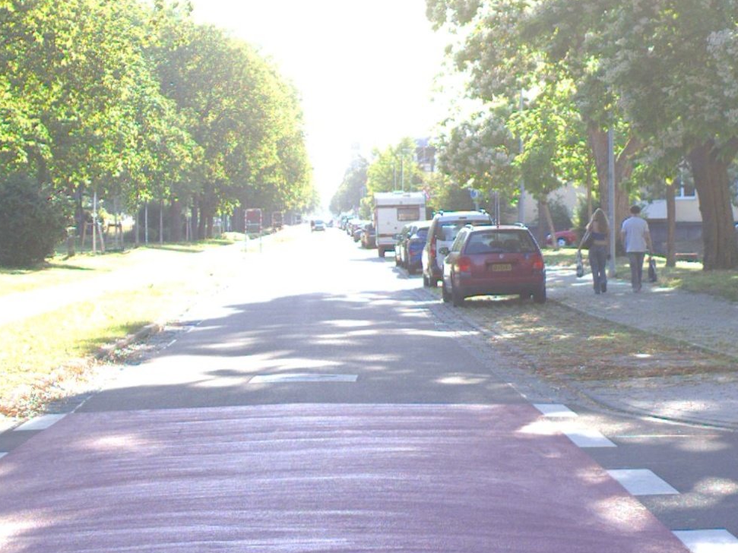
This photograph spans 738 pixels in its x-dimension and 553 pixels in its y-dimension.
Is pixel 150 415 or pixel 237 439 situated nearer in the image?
pixel 237 439

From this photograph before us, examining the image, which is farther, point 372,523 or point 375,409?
point 375,409

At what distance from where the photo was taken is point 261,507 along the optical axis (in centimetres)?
1378

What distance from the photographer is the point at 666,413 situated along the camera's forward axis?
65.9 ft

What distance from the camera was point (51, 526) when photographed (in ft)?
44.0

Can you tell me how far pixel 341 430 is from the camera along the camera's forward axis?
60.7 ft

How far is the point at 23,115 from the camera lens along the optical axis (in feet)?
216

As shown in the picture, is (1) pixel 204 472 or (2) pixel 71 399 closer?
(1) pixel 204 472

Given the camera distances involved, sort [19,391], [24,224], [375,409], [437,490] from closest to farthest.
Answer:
[437,490] → [375,409] → [19,391] → [24,224]

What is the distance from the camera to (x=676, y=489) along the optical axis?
1404 centimetres

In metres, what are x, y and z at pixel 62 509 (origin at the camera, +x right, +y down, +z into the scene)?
(-1.67, 1.26, 14.24)

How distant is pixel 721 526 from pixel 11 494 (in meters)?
4.74

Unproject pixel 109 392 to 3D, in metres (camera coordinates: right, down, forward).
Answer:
(-2.34, 1.04, 23.62)

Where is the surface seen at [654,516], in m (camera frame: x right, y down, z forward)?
(1.40, 1.17, 12.75)

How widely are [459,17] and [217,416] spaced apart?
5794 cm

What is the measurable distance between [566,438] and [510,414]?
2.36 metres

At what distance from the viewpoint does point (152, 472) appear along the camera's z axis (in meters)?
16.0

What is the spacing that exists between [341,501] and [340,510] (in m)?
0.45

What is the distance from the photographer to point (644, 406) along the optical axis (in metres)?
20.8

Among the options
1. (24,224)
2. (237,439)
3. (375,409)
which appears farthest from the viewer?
(24,224)

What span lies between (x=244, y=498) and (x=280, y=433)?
4223 mm

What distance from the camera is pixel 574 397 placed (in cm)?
2210

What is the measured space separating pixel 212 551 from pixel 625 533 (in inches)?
74.7
